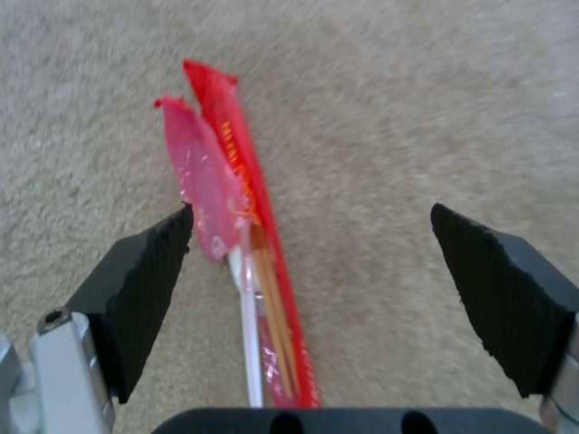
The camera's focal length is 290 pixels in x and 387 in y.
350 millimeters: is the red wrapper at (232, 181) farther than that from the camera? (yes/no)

No

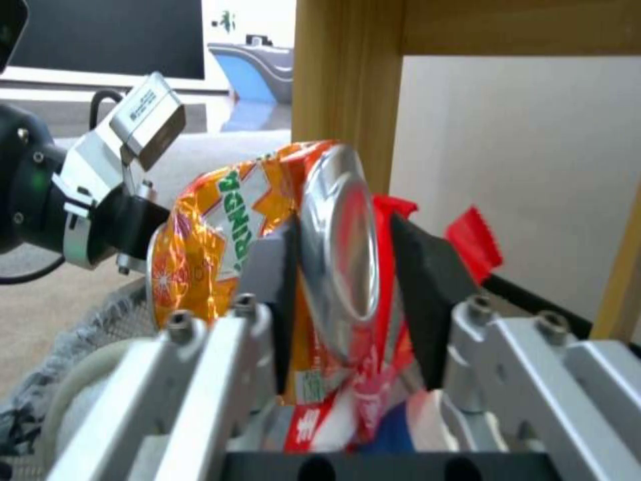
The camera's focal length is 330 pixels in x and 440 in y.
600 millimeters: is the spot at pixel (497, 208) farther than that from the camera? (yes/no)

Yes

